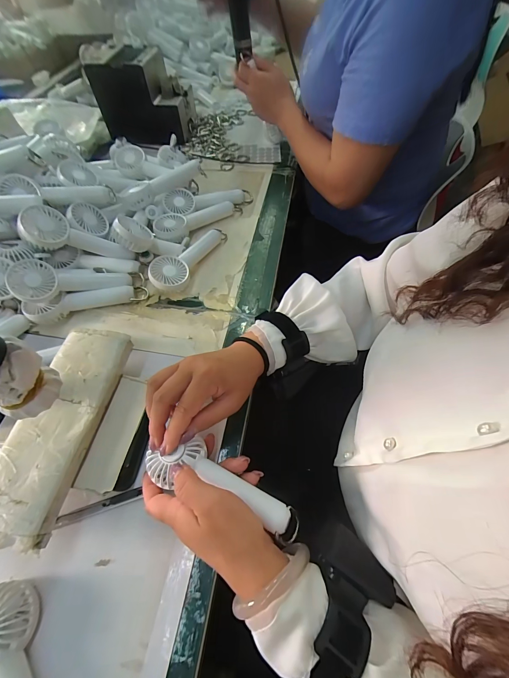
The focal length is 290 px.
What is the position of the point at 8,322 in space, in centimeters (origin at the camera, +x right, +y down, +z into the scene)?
(-34.1, -2.3, 40.1)

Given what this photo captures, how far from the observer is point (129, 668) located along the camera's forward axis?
236 mm

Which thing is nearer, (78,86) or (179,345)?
(179,345)

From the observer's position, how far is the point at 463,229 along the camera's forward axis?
8.50 inches

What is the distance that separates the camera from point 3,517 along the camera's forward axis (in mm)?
247

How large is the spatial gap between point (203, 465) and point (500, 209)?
1.000ft

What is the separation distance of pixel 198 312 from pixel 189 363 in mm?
152

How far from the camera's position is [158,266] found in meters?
0.423

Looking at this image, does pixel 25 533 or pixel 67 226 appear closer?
pixel 25 533

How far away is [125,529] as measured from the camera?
0.938 feet

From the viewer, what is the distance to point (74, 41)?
0.912 m

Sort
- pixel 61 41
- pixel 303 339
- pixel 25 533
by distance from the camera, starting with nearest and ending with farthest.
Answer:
pixel 25 533 < pixel 303 339 < pixel 61 41

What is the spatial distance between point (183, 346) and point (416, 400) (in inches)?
11.22

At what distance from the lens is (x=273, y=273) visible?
463mm

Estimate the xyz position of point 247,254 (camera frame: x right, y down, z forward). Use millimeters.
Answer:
(-12, -142, 487)

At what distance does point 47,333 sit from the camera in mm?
417

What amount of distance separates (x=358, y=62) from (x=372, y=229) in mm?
317

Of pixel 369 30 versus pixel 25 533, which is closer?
pixel 25 533

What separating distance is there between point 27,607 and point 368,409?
34.1 cm

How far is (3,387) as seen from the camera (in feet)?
0.707

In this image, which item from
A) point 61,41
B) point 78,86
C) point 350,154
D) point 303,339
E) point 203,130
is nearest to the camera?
point 303,339

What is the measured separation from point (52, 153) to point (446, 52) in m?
0.595

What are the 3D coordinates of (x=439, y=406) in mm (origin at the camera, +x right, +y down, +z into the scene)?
(130, 47, 203)
